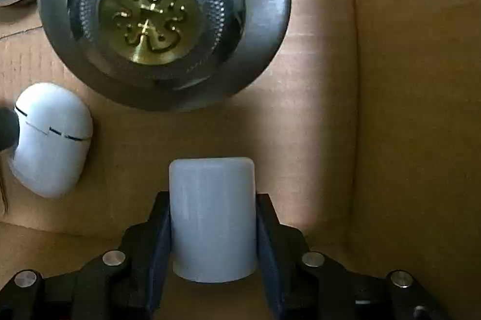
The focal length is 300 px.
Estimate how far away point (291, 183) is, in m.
0.154
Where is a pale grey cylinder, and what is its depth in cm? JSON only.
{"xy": [213, 217], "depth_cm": 9.3}
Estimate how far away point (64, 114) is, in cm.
13.8
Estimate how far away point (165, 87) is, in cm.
9.4
